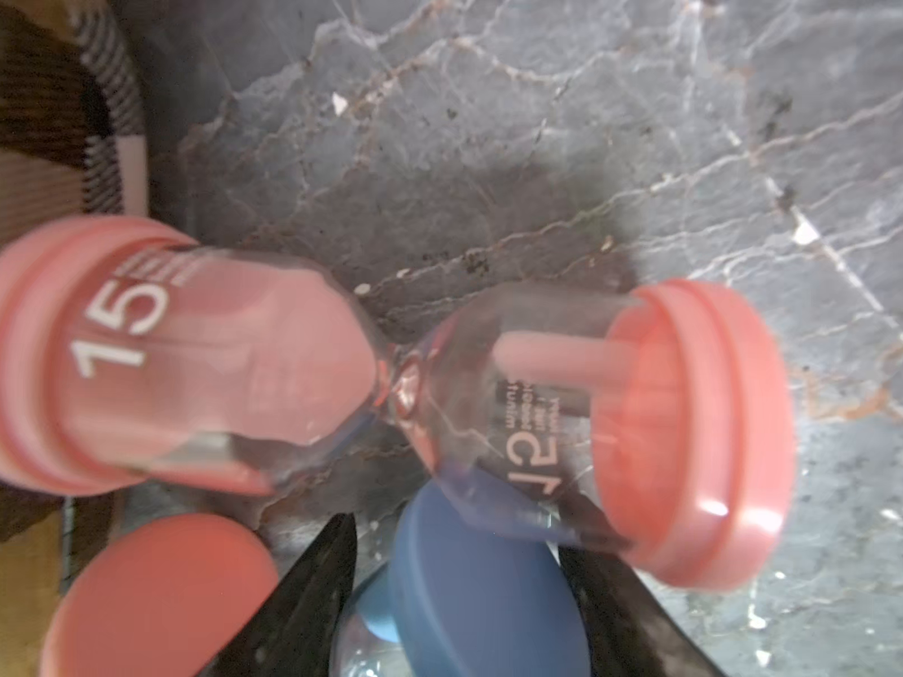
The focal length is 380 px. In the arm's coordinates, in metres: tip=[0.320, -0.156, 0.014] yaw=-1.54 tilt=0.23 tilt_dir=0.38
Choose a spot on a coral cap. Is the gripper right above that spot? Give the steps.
Coral cap: pixel (163, 598)
Spot straight below the gripper: (458, 533)
Offset right in the image ~ -0.061 m
Offset up in the image ~ 0.000 m
Image right, in the arm's axes = (cos(yaw), sin(yaw)) = (cos(-1.54), sin(-1.54)) = (0.031, -1.000)
Image up, in the arm's axes = (-sin(yaw), cos(yaw)) = (1.000, 0.031)
Move = offset right * image right + offset up * image up = -0.061 * (0.031, -1.000) + 0.000 * (1.000, 0.031) = (-0.002, 0.061) m
New position = tip + move = (0.320, -0.156) + (-0.002, 0.061) = (0.318, -0.095) m
Distance to move = sqrt((-0.002)**2 + 0.061**2) = 0.061 m
Lined up (within 0.02 m)? 0.061 >= 0.02, so no
